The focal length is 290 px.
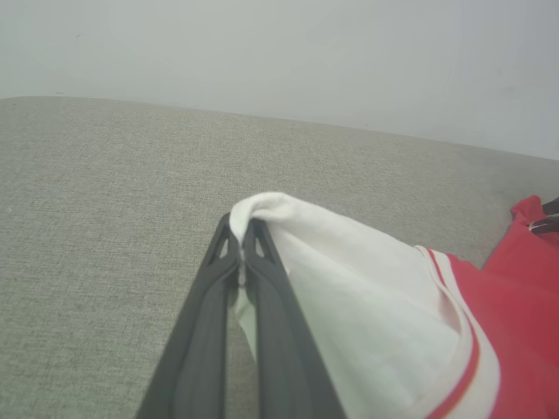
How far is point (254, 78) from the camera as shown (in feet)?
1.759

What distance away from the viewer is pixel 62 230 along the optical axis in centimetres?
18.6

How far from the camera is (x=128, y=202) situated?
8.56 inches

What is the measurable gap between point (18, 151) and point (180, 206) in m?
0.182

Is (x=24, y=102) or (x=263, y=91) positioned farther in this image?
(x=263, y=91)

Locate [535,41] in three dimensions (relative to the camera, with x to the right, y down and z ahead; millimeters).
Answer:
(484, -316, 539)

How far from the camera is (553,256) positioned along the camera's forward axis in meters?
0.273

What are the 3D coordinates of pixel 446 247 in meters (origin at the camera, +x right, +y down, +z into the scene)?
(0.140, 0.031, 0.251)

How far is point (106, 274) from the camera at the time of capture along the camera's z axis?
17.0cm

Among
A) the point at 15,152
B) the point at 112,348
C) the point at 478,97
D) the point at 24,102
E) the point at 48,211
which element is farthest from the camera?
the point at 478,97

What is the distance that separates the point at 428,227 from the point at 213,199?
0.629ft

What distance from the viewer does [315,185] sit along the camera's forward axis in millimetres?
281

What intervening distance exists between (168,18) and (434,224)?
1.680 ft

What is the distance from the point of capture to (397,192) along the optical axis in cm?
29.9

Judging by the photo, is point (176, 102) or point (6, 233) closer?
point (6, 233)

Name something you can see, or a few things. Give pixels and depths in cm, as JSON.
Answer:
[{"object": "pale plain wall", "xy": [253, 53], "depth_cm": 50.7}]

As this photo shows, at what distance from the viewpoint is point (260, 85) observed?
546 millimetres

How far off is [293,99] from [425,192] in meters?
0.354
